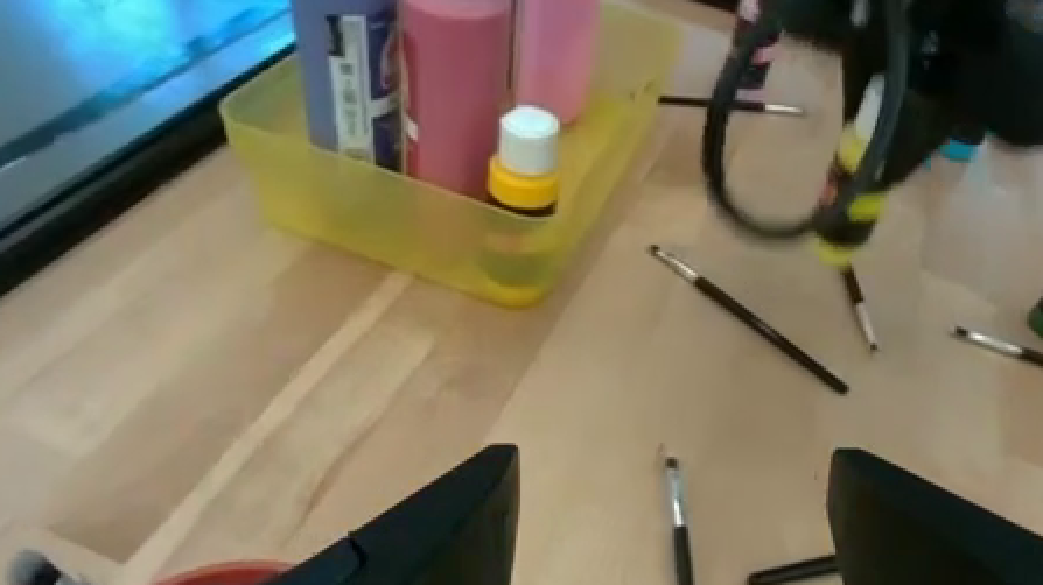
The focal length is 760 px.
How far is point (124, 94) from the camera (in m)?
1.892
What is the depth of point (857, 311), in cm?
44.0
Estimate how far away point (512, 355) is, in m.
0.379
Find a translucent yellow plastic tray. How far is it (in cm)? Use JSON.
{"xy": [493, 255], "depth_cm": 37.1}
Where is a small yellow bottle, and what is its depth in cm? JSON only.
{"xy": [526, 164], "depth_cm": 34.4}
